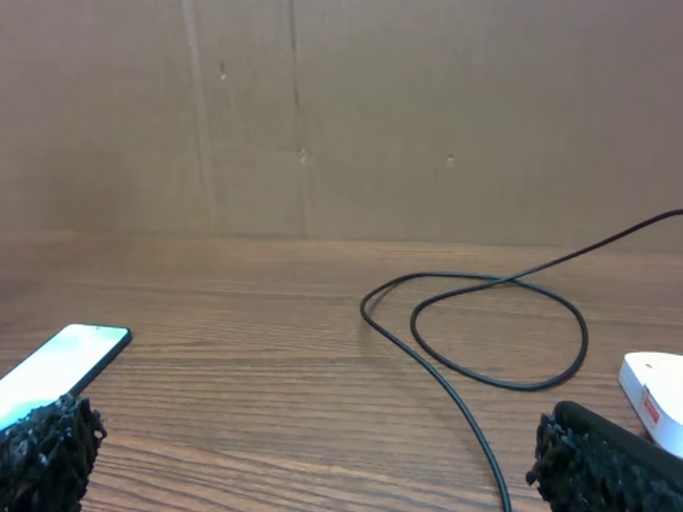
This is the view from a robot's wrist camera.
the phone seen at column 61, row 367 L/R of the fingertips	left
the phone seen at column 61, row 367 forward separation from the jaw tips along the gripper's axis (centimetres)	25.2
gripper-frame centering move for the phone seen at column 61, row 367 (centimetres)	left by 23.3, down by 18.7
